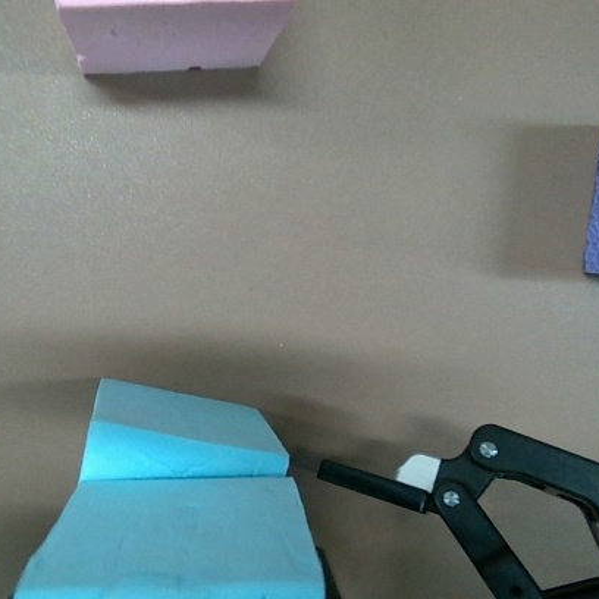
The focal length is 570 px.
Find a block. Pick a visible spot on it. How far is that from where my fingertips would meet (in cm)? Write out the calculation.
Where the fingertips would meet: at (186, 573), depth ≈ 16.4 cm
Block: at (118, 35), depth ≈ 16.0 cm
Ahead = object depth - fingertip depth = 16.0 - 16.4 = -0.4 cm
Right of the fingertips ≈ -1.9 cm
Down from the fingertips ≈ -15.4 cm
Total distance = sqrt(ahead^2 + right^2 + down^2) = sqrt((-0.4)^2 + (-1.9)^2 + (-15.4)^2) = 15.5 cm
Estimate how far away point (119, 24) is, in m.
0.15
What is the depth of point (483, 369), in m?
0.24
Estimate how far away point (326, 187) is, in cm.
21.6
